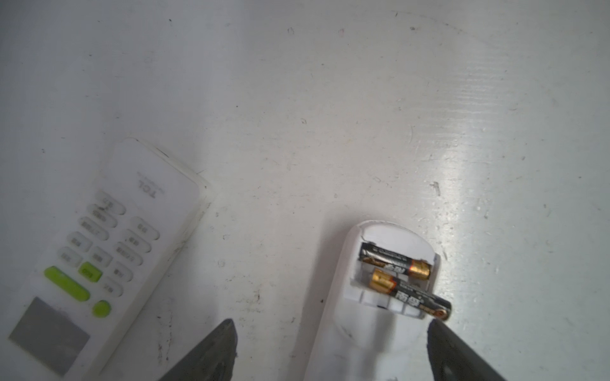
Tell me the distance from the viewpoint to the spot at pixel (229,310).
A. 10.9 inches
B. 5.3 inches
B.
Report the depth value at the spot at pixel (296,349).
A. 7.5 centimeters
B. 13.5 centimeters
B.
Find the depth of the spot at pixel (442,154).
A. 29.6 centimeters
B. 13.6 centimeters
B.
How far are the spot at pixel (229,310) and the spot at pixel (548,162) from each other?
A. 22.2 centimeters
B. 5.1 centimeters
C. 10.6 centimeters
A.
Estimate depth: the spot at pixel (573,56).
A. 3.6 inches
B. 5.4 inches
B.
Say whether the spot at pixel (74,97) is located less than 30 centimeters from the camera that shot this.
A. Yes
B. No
A.
